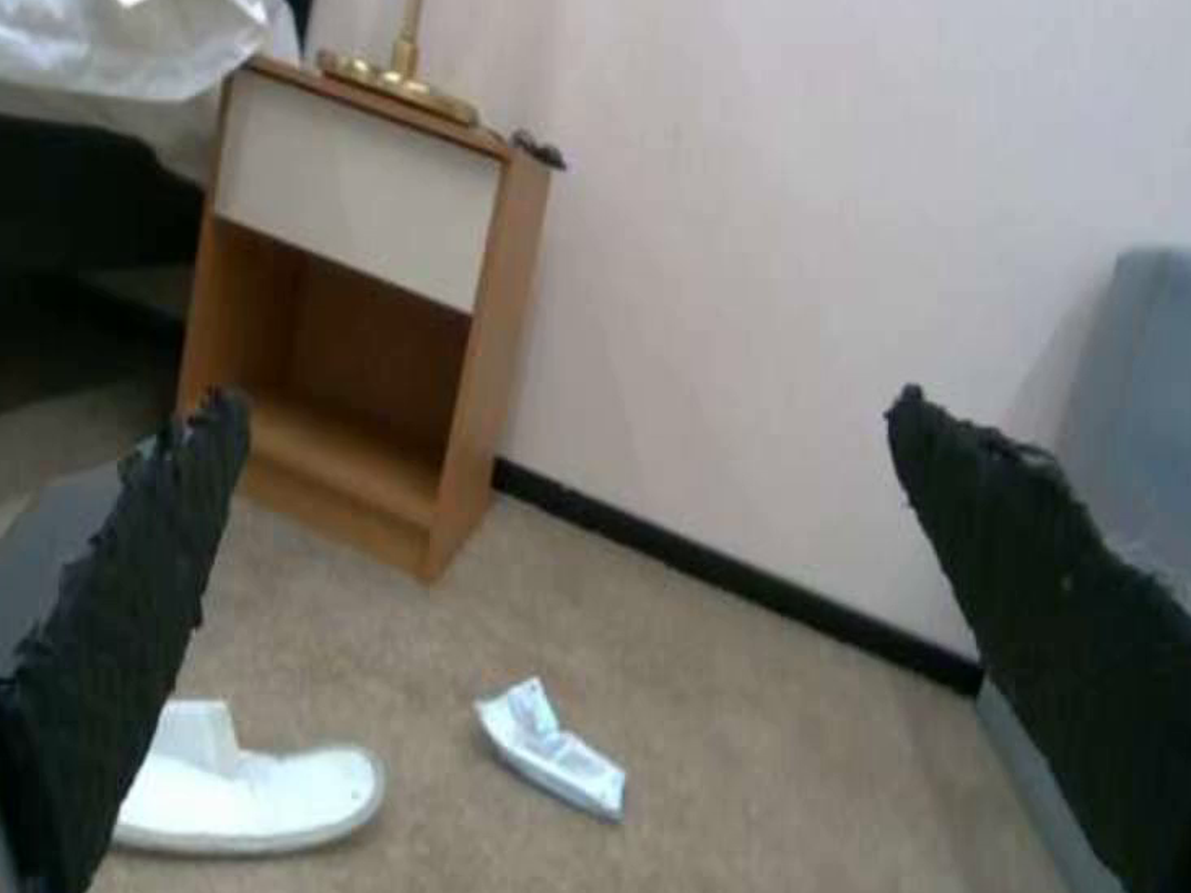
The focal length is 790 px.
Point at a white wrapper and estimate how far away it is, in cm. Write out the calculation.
Location: (521, 724)
Edge pixels: (529, 778), (576, 736)
Span in the image = sqrt((576 - 529)^2 + (778 - 736)^2) = 63 px
Physical span ≈ 5.8 cm
Depth = focal length * physical span / span in the image = 790 * 5.8 / 63 = 72.7 cm
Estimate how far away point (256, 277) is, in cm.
118.4
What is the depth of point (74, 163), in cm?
93.2
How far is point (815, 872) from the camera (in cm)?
78.8
